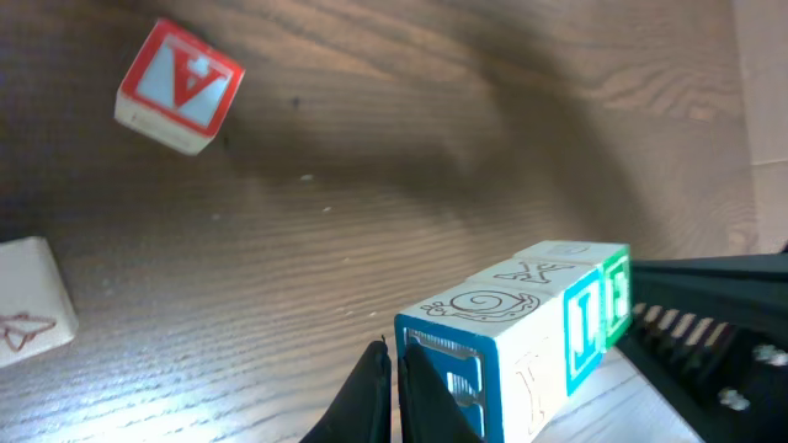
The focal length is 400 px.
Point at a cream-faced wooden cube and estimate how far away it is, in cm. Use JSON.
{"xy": [37, 313], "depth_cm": 10.6}
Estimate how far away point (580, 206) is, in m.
0.330
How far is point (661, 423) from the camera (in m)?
0.407
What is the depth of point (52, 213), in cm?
13.1
